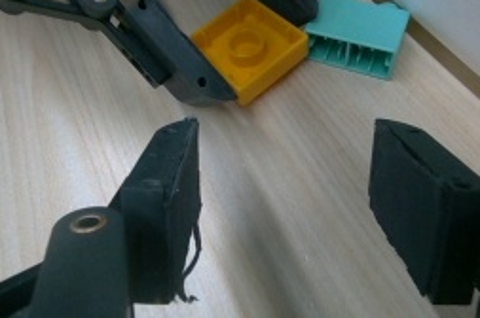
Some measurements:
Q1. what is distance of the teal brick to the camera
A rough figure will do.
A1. Approximately 5 in.

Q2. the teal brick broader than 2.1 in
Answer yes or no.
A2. No.

